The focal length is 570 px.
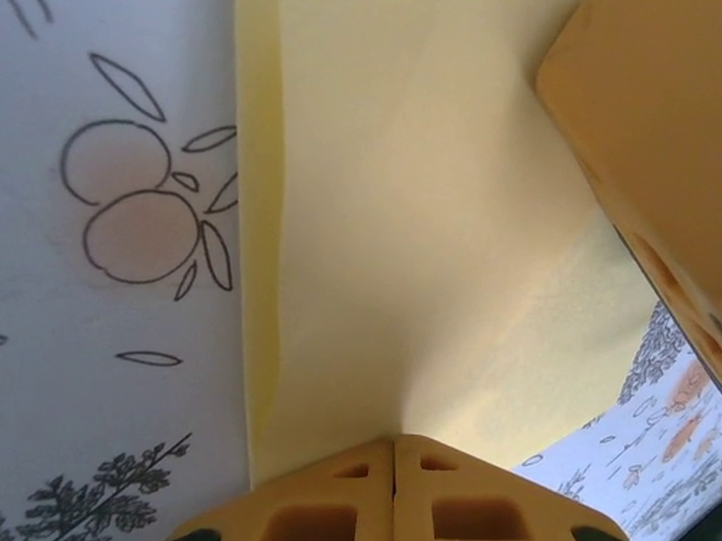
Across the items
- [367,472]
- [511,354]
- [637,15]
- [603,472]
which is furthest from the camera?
[603,472]

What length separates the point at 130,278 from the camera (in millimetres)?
54

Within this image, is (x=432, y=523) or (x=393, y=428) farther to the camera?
(x=393, y=428)

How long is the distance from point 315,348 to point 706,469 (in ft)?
0.85

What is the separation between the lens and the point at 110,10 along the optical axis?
0.04 m

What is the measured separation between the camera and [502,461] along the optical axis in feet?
0.40

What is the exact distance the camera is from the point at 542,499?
0.07 metres

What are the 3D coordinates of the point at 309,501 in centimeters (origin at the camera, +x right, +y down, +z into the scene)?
(-0.6, 2.9, 7.2)

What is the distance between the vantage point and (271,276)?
6.4cm

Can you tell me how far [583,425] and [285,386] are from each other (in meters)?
0.10

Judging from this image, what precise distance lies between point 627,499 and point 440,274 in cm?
16.7

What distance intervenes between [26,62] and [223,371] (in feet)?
0.12

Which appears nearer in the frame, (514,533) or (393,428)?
(514,533)

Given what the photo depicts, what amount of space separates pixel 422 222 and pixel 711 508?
0.34m

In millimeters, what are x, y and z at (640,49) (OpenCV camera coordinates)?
(30, -24, 59)

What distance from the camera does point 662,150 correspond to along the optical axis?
0.182ft

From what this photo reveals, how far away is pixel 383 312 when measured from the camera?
76 millimetres

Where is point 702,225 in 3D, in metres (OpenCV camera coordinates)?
(0.032, -0.004, 0.051)

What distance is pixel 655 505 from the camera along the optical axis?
0.748 feet

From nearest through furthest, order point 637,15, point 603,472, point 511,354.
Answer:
point 637,15 → point 511,354 → point 603,472

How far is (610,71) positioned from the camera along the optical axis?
0.200ft

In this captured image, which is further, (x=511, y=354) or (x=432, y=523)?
(x=511, y=354)

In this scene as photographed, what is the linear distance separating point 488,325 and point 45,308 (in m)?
0.06
